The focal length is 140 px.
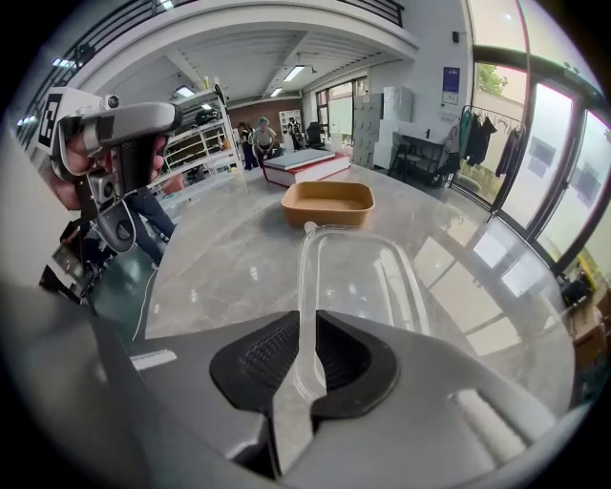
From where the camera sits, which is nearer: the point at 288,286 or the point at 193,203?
the point at 288,286

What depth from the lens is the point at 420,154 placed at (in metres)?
1.993

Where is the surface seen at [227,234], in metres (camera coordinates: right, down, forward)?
(-0.168, -0.013, 0.277)

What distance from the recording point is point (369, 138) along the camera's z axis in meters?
2.715

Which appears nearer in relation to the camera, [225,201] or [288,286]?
[288,286]

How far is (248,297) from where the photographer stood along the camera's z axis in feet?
0.573

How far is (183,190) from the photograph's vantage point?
1930mm

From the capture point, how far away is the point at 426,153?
190.1 centimetres

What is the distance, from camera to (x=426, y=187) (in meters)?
1.962

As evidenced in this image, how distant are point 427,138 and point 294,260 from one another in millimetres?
3148

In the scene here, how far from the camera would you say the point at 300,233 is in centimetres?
25.6

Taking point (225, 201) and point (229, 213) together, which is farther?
point (225, 201)

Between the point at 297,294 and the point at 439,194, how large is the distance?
281.1 cm

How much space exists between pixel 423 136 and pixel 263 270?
3442 millimetres

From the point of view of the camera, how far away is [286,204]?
27.7cm

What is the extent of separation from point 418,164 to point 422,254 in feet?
10.023

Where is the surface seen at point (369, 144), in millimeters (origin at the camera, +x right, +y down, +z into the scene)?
(1412, -2212, 2803)

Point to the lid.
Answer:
(354, 278)
